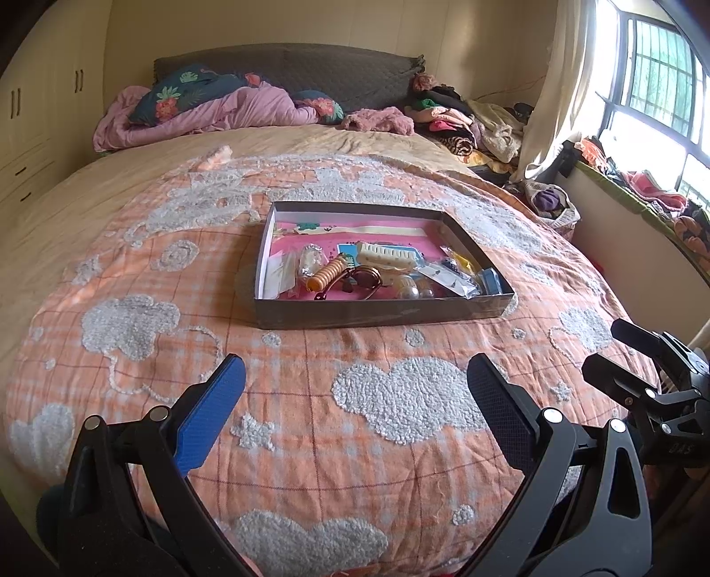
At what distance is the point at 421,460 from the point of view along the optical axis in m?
0.185

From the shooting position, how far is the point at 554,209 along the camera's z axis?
1.298 m

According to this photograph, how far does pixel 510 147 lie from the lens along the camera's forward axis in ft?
4.732

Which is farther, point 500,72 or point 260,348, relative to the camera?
point 500,72

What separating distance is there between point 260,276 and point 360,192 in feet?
1.173

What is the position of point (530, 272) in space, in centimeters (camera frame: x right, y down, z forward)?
(31.3, -1.9, 41.6)

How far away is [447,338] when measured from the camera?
289mm

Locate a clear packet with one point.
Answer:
[451, 278]

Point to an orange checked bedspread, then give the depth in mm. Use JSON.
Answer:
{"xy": [311, 400], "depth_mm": 215}

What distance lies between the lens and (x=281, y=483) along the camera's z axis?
158 millimetres

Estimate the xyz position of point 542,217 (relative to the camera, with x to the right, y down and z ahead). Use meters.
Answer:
(1.114, -0.390, 1.317)

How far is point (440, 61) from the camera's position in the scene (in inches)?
67.14

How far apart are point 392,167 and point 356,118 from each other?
0.750 metres

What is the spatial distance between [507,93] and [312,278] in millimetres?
2560

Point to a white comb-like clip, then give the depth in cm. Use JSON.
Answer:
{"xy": [391, 255], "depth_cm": 32.6}

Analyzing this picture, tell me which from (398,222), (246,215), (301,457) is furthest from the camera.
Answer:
(398,222)

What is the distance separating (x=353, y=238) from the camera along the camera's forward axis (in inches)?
16.28

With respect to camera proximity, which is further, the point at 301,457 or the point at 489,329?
the point at 489,329

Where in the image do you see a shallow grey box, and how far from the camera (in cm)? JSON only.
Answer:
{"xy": [382, 313], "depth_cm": 27.7}

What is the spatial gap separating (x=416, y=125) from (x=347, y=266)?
5.817 feet

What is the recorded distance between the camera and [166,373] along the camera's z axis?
203 mm
